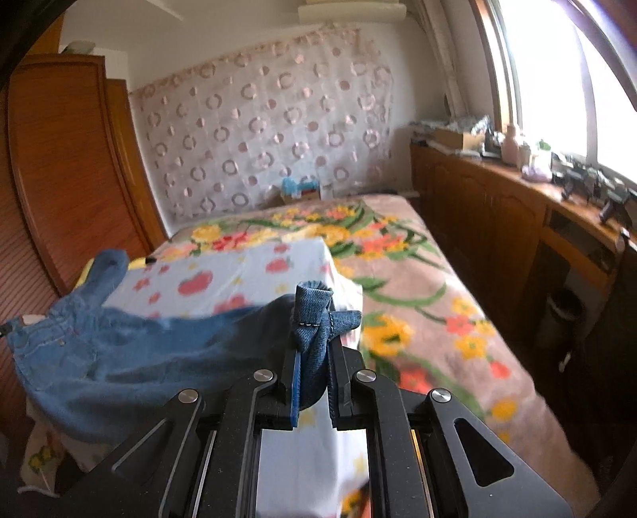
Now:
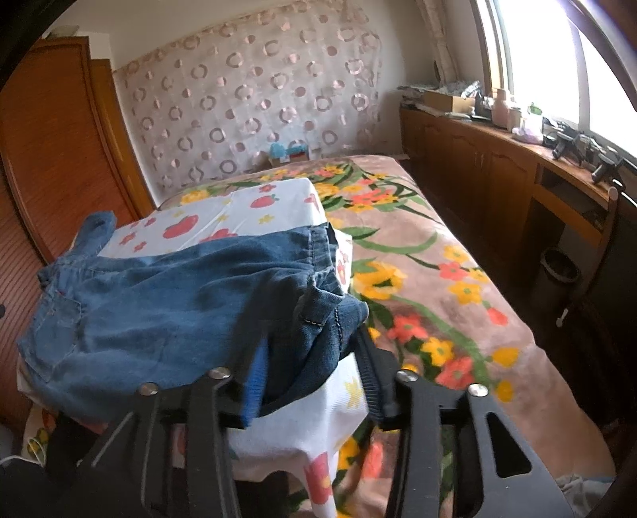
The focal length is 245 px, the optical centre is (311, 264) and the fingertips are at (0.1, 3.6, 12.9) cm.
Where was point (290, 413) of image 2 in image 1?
[308, 484]
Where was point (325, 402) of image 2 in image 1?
[337, 474]
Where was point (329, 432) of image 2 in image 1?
[338, 498]
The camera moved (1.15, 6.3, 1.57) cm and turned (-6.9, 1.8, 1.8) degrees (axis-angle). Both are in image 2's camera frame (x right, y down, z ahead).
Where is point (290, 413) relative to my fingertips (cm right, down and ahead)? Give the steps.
Same point in image 1: (308, 484)
Lens distortion: too large to triangulate
Depth ≈ 14.3 cm
Right of the camera ≈ -1.4 cm
Down from the camera ≈ 10.1 cm
From the fingertips = (right, down, depth) − fingertips = (-1.4, 10.1, 14.3) − (0.1, 3.6, 12.9) = (-1.5, 6.5, 1.4) cm
Between the fingers? no
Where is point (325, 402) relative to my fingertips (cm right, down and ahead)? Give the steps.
Same point in image 1: (337, 474)
Lens distortion: too large to triangulate
Depth ≈ 15.1 cm
Right of the camera ≈ 1.0 cm
Down from the camera ≈ 9.6 cm
From the fingertips = (right, down, depth) − fingertips = (1.0, 9.6, 15.1) − (0.1, 3.6, 12.9) = (0.9, 6.0, 2.2) cm
Between the fingers? no
